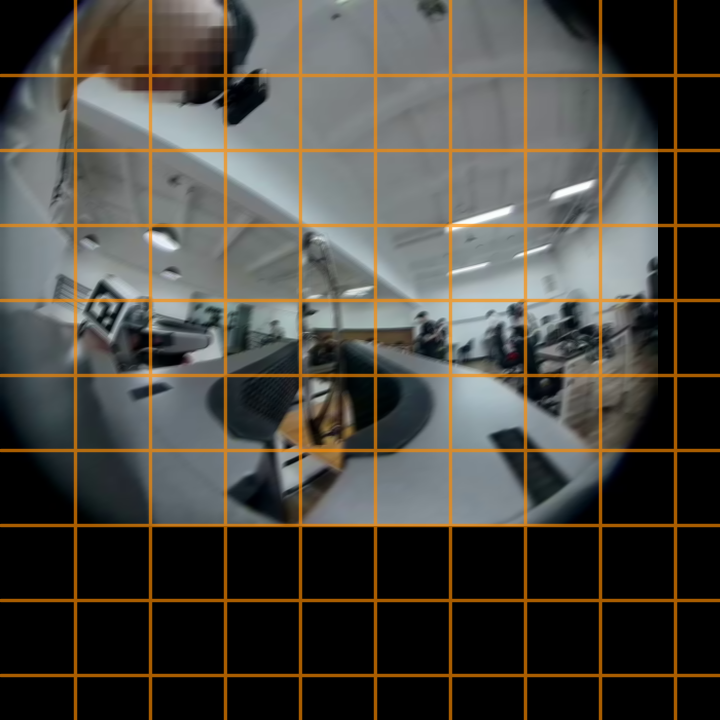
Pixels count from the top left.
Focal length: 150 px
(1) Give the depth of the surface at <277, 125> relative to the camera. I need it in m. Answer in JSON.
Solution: {"value_m": 1.36}
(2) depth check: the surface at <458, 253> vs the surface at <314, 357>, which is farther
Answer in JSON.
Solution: {"value": "surface at <458, 253>"}
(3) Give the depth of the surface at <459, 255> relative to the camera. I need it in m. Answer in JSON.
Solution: {"value_m": 3.93}
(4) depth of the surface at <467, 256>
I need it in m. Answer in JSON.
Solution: {"value_m": 3.88}
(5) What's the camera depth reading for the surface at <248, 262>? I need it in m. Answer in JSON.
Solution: {"value_m": 5.27}
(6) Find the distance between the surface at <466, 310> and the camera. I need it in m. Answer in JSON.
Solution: {"value_m": 3.83}
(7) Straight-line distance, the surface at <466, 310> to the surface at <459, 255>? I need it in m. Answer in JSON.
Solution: {"value_m": 1.77}
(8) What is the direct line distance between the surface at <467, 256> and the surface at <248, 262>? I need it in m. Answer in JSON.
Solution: {"value_m": 7.33}
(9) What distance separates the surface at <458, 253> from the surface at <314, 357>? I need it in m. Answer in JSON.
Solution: {"value_m": 4.93}
